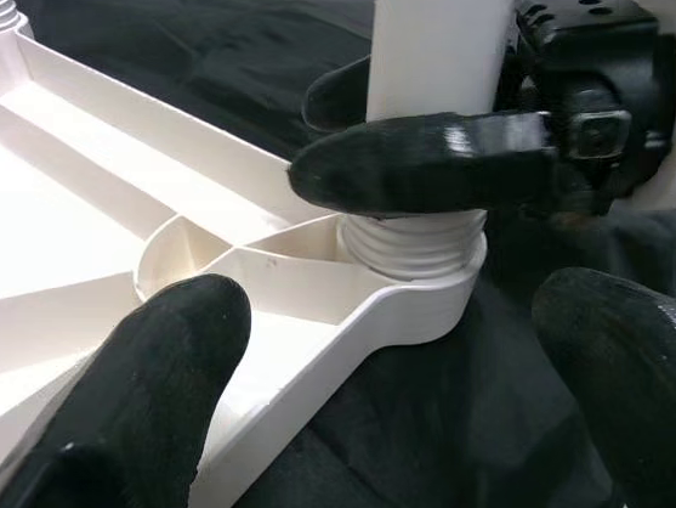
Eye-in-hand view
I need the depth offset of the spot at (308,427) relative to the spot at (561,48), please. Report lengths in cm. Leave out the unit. 4.9
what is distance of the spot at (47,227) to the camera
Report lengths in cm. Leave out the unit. 22.3
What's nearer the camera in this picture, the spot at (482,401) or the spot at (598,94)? spot at (598,94)
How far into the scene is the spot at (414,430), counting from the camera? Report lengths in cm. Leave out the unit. 16.6
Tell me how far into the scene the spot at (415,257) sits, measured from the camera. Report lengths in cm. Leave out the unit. 16.3
